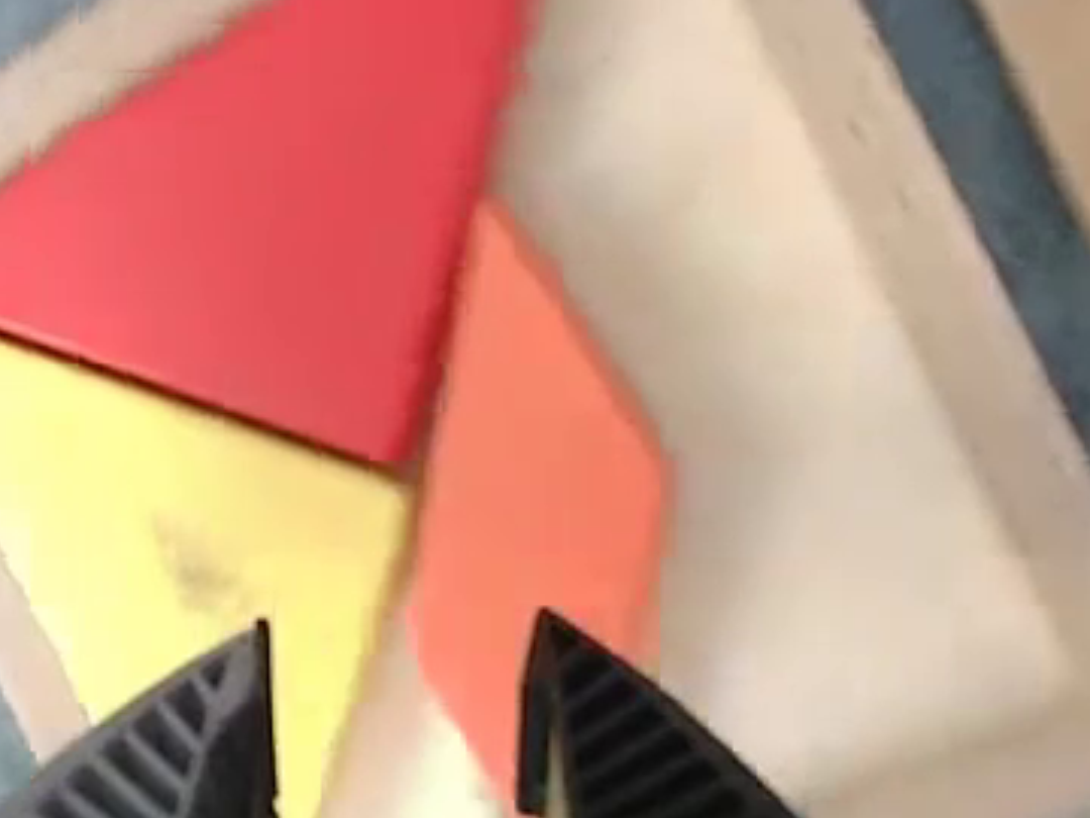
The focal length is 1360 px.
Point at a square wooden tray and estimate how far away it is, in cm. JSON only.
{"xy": [961, 359], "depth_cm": 13.8}
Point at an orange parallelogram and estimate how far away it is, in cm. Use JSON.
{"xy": [543, 492], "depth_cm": 14.9}
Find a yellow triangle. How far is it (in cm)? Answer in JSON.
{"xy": [158, 543], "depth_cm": 16.0}
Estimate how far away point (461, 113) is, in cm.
14.4
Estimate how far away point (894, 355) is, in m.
0.142
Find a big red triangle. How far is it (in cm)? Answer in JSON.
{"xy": [264, 234], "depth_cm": 15.1}
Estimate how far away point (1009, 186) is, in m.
0.141
